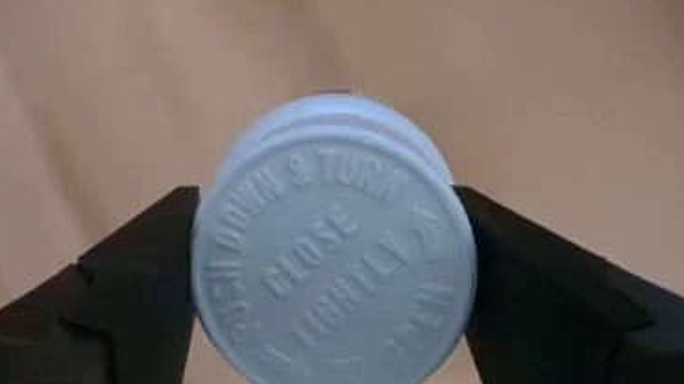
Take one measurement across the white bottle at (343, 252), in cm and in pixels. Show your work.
Physical size ≈ 4.1 cm
Edge pixels: (191, 252), (476, 252)
Size in the image = 476 - 191 = 285 px
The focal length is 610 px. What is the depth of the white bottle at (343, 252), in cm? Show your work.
Distance from the camera = focal length · physical size / size in the image = 610 · 4.1 / 285 = 8.8 cm
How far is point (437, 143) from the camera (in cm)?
24.0
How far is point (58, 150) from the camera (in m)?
0.275
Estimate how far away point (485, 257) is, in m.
0.086
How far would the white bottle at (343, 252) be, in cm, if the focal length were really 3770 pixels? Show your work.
Distance from the camera = focal length · physical size / size in the image = 3770 · 4.1 / 285 = 54.2 cm
